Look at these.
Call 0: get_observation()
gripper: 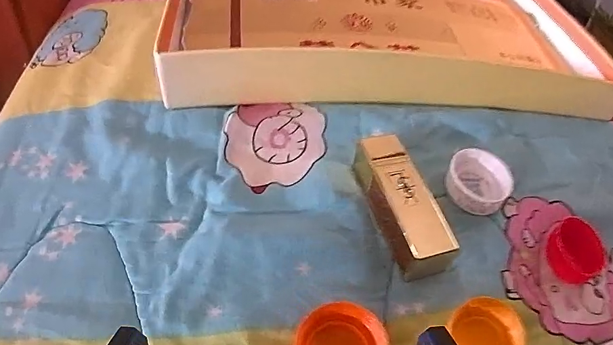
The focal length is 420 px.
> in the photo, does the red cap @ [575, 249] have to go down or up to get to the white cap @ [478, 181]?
up
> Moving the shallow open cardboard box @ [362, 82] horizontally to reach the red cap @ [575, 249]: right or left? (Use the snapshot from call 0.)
right
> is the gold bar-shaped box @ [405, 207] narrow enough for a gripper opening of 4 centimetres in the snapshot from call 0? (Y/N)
Y
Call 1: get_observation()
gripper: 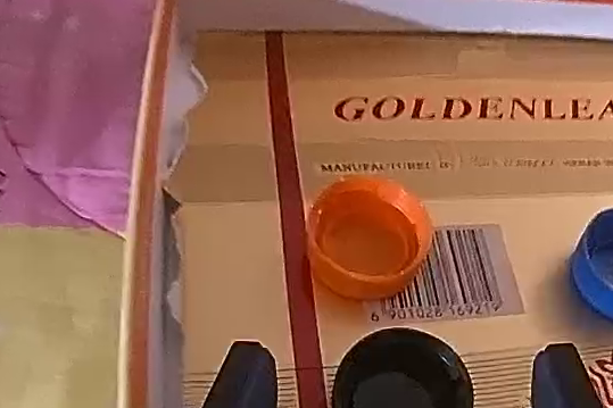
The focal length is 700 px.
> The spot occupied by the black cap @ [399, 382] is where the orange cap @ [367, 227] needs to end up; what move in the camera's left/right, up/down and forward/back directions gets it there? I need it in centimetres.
0.8 centimetres to the right; 3.2 centimetres down; 2.8 centimetres back
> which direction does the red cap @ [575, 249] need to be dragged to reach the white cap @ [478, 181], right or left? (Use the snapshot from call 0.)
left
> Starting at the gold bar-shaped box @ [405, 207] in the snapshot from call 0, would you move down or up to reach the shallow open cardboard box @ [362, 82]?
up
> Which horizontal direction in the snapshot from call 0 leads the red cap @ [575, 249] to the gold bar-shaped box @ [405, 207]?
left
